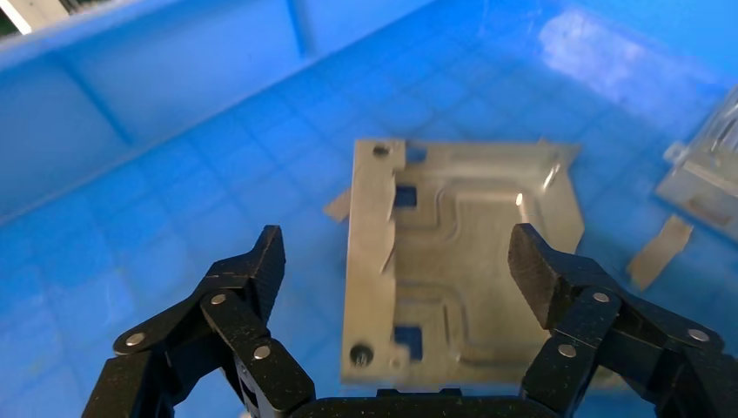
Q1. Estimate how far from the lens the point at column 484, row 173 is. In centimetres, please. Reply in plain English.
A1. Around 28.2cm.

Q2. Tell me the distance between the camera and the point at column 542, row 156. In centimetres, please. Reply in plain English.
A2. Its depth is about 27.9cm.

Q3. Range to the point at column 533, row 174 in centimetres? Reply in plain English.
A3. Somewhere near 28.0cm.

